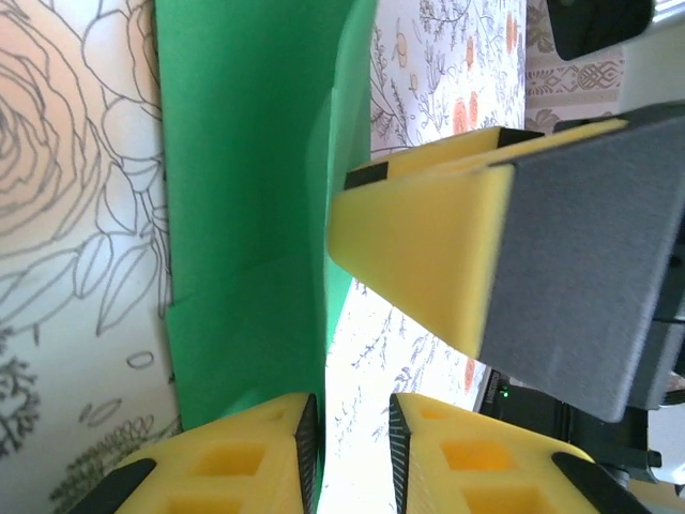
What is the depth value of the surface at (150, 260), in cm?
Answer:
Depth: 7.9 cm.
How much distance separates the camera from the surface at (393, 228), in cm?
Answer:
Estimated at 8.4 cm.
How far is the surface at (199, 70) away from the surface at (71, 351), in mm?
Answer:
Around 57 mm, point to point.
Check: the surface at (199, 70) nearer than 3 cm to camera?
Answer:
no
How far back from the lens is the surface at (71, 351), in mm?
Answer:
It's about 68 mm away.
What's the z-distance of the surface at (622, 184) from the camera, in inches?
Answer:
Around 2.8 in.
